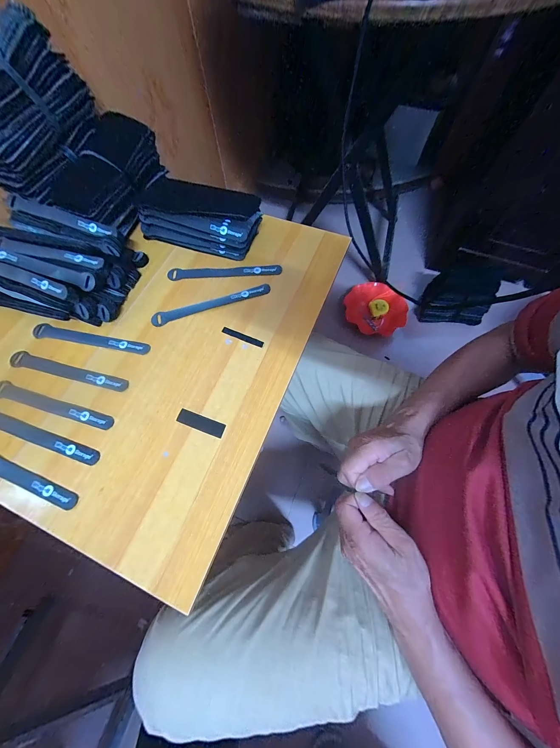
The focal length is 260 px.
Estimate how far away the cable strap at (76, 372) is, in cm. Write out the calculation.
Opposite edges: (11, 357), (128, 384)
Physical size ≈ 18.1 cm
Apparent size = √((128 - 11)² + (384 - 357)²) = 120 px
Distance = focal length × physical size / apparent size = 260 × 18.1 / 120 = 39.2 cm
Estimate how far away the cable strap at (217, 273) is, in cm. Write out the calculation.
Opposite edges: (167, 275), (282, 270)
Physical size ≈ 20.1 cm
Apparent size = √((282 - 167)² + (275 - 270)²) = 115 px
Distance = focal length × physical size / apparent size = 260 × 20.1 / 115 = 45.4 cm
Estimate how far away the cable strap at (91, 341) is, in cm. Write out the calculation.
Opposite edges: (33, 330), (150, 348)
Physical size ≈ 18.7 cm
Apparent size = √((150 - 33)² + (348 - 330)²) = 118 px
Distance = focal length × physical size / apparent size = 260 × 18.7 / 118 = 41.2 cm
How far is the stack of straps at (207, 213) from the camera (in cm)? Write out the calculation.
Opposite edges: (137, 203), (258, 230)
Physical size ≈ 21.9 cm
Apparent size = √((258 - 137)² + (230 - 203)²) = 124 px
Distance = focal length × physical size / apparent size = 260 × 21.9 / 124 = 45.9 cm
